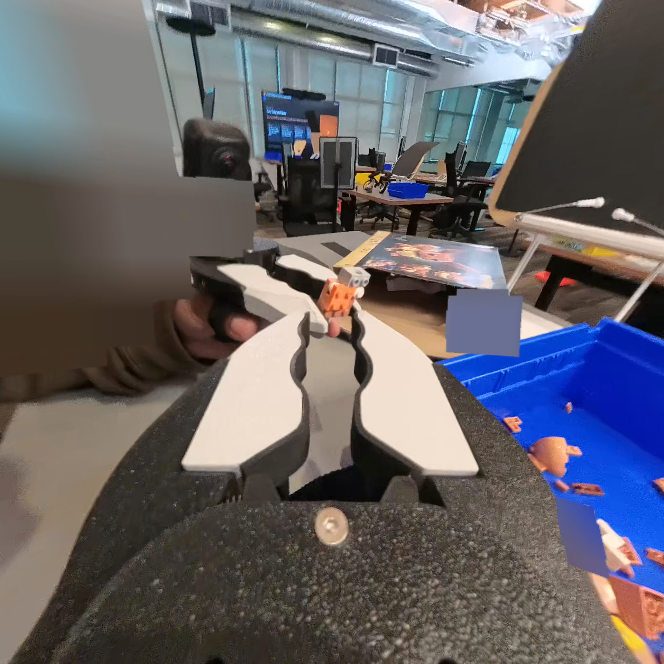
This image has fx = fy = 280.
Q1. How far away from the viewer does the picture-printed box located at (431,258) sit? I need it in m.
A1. 0.505 m

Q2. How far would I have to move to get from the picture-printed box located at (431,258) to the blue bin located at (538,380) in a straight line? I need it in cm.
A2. 28.8 cm

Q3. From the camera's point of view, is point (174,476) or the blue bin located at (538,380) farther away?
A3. the blue bin located at (538,380)

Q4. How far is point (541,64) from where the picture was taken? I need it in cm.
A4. 488.6 cm

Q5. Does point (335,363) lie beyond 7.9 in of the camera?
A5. yes

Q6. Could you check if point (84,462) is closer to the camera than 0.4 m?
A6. yes

